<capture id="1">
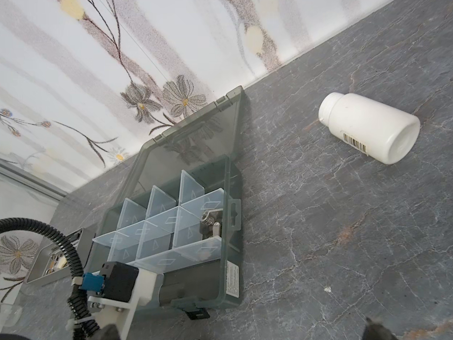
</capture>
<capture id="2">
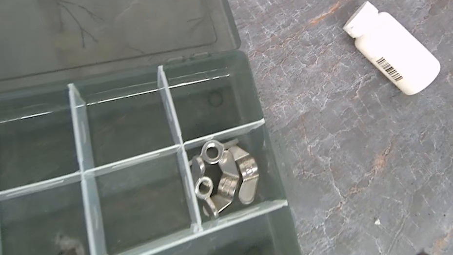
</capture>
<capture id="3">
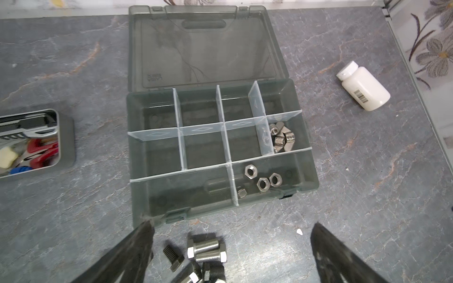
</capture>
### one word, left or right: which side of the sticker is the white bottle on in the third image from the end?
Right.

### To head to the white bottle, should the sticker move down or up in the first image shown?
Up.

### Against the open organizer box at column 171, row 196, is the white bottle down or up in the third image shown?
Up.

